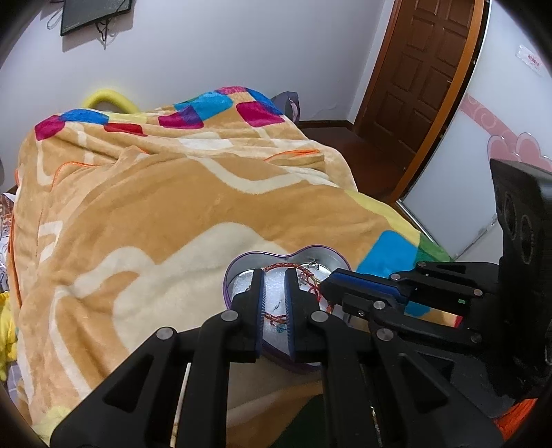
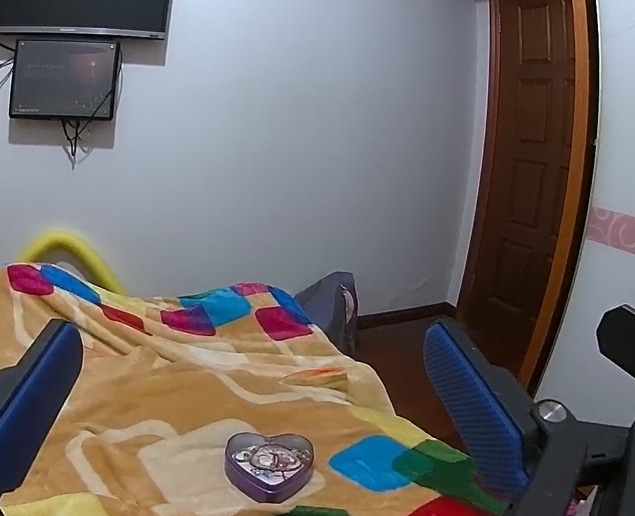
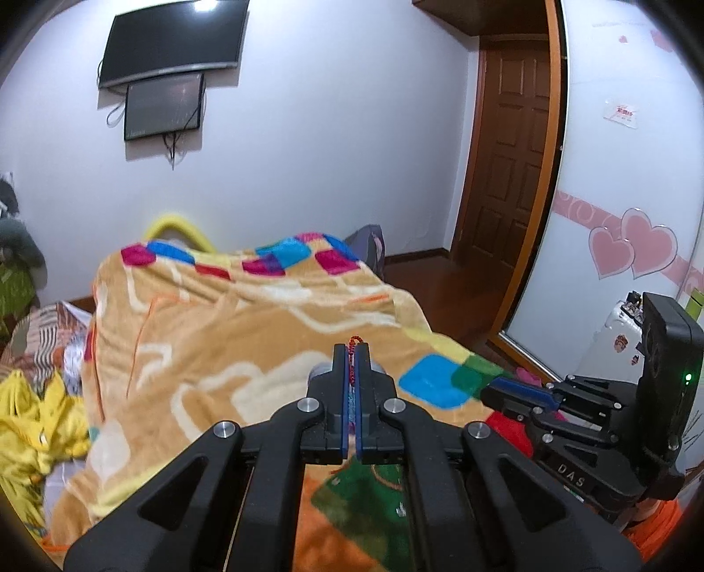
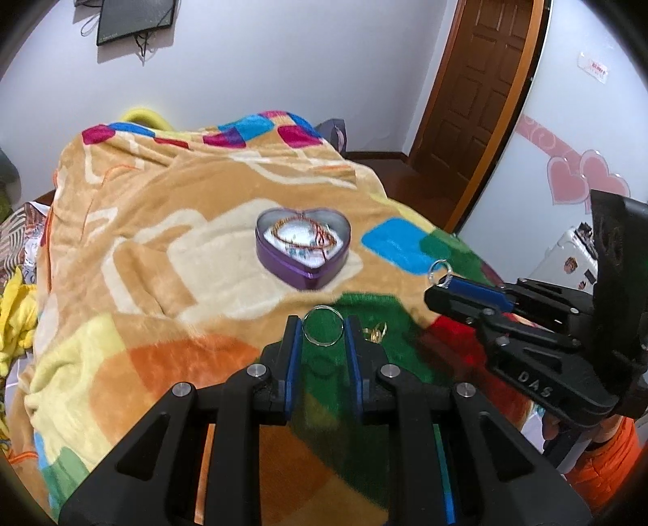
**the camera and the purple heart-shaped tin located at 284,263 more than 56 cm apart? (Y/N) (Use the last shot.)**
N.

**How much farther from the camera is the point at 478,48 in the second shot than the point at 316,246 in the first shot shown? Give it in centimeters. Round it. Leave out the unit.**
186

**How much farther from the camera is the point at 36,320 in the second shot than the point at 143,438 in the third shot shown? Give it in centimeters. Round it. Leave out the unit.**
41

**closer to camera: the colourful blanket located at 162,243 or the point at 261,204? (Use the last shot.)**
colourful blanket located at 162,243

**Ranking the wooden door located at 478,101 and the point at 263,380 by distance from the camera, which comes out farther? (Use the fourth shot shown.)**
wooden door located at 478,101

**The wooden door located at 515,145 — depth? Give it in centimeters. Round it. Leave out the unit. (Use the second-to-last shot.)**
145

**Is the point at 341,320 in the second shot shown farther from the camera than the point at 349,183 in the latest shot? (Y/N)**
Y.

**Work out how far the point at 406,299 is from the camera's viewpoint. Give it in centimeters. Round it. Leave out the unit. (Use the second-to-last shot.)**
66

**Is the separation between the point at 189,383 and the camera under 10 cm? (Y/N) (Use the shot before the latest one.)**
N.

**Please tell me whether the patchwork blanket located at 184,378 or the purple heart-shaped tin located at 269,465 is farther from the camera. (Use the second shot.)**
patchwork blanket

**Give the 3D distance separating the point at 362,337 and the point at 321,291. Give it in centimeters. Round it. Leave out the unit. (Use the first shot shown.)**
7

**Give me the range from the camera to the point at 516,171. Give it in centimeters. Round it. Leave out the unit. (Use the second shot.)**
195

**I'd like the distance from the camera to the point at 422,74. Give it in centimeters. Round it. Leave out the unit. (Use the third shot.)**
138

